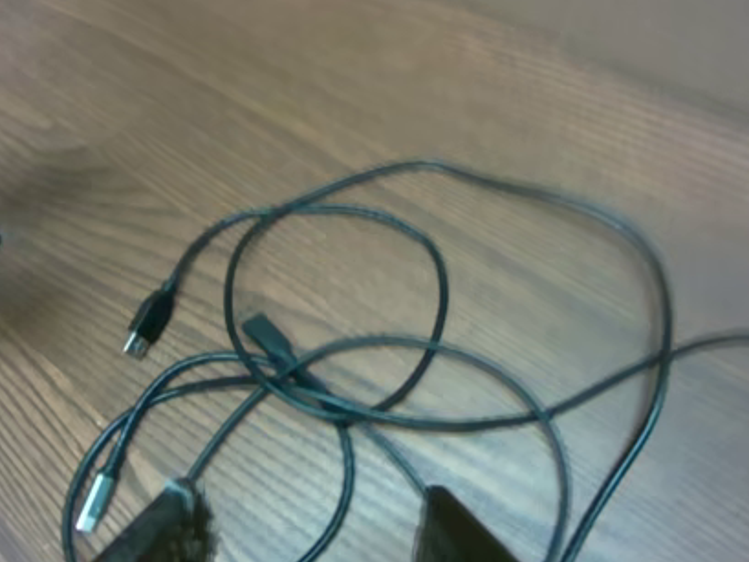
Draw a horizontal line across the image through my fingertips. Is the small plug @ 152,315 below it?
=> No
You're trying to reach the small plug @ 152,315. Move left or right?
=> Left
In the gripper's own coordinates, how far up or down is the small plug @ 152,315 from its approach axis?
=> 0.082 m down
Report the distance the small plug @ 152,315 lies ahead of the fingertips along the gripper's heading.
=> 0.235 m
